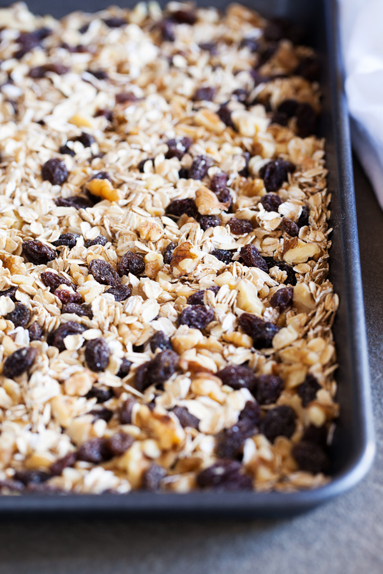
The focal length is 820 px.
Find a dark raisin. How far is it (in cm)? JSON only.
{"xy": [224, 476], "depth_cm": 22.8}
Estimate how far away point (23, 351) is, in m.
0.26
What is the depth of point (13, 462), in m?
0.24
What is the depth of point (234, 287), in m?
0.29
